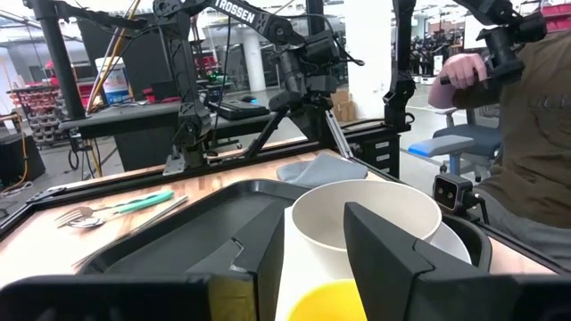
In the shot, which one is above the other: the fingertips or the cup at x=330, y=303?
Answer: The fingertips.
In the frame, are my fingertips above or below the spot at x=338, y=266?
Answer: Above.
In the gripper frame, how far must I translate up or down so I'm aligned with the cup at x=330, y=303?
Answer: Down: 11.0 cm.
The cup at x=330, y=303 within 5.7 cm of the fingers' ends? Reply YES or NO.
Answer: NO.
